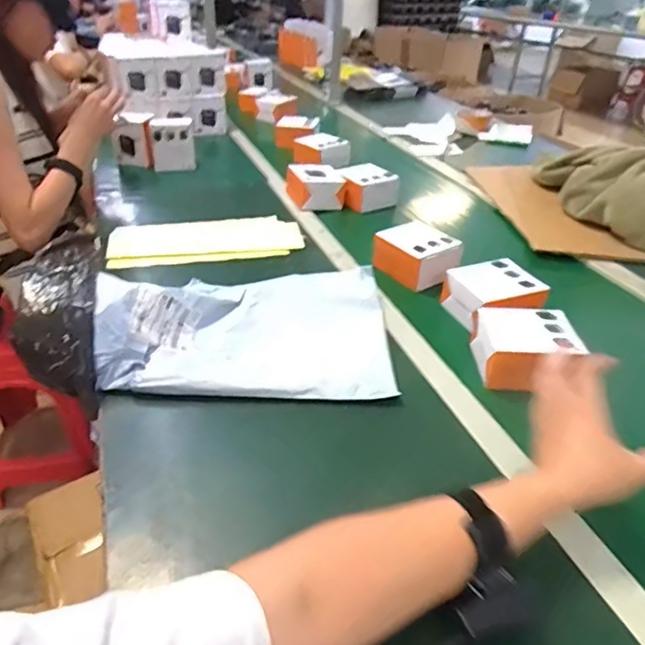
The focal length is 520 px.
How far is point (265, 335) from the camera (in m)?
0.67
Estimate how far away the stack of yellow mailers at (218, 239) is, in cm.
100.0
